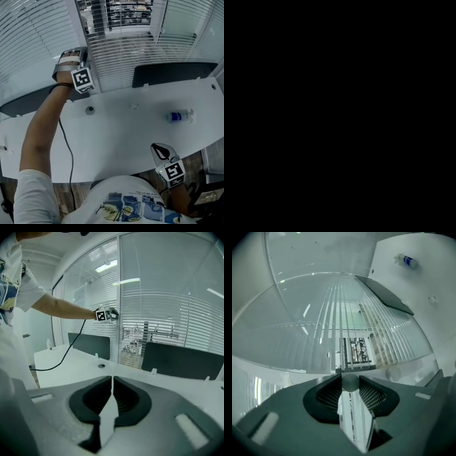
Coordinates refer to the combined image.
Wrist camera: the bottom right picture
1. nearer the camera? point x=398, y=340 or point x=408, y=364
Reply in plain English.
Looking at point x=398, y=340 and point x=408, y=364, the camera sits closer to point x=408, y=364.
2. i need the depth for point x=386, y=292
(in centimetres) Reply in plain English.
Point x=386, y=292 lies at roughly 31.6 centimeters from the camera.
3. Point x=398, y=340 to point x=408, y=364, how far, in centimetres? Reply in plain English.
Straight-line distance, point x=398, y=340 to point x=408, y=364: 8.3 centimeters.
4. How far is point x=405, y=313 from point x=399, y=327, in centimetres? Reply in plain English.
Taking depth into account, point x=405, y=313 and point x=399, y=327 are 15.8 centimeters apart.
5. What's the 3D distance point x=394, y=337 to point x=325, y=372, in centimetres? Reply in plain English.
Point x=325, y=372 lies at a distance from point x=394, y=337 of about 22.8 centimeters.
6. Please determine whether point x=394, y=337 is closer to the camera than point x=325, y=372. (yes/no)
No.
